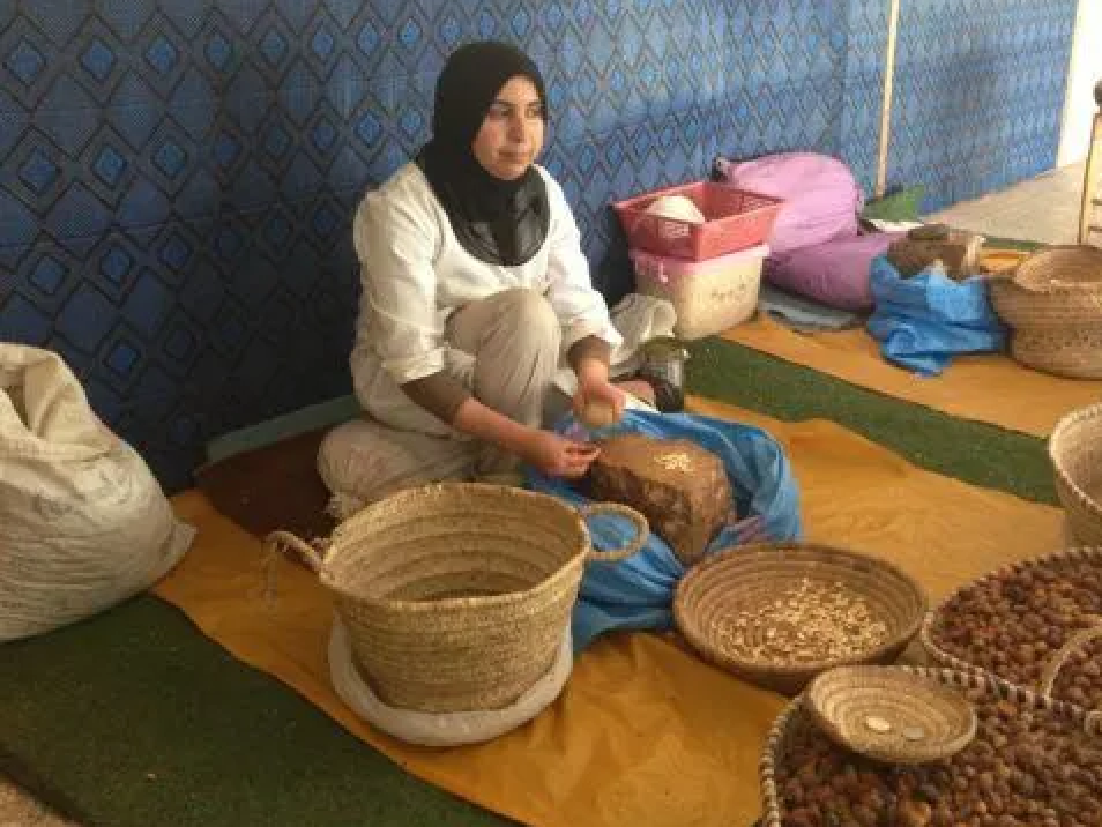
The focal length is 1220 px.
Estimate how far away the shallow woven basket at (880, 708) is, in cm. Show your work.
Endpoints: (808, 710), (975, 710)
Actual size ≈ 19.7 cm
Size in the image = 975 - 808 = 167 px
Depth = focal length · actual size / size in the image = 1220 · 19.7 / 167 = 143.9 cm
